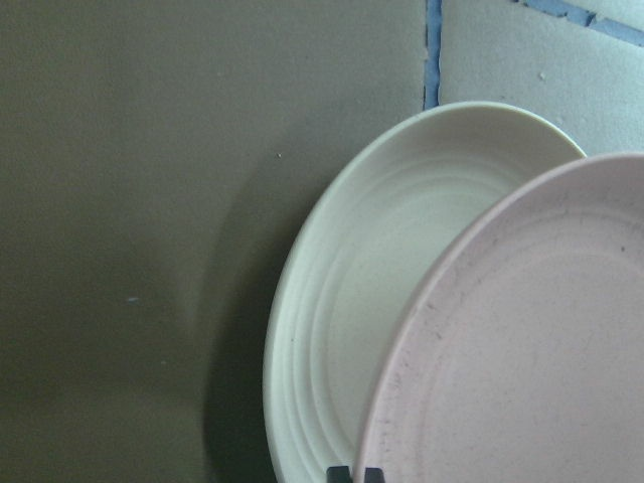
Seen from the camera, of point <56, 422> and point <609, 20> the further one is point <609, 20>.
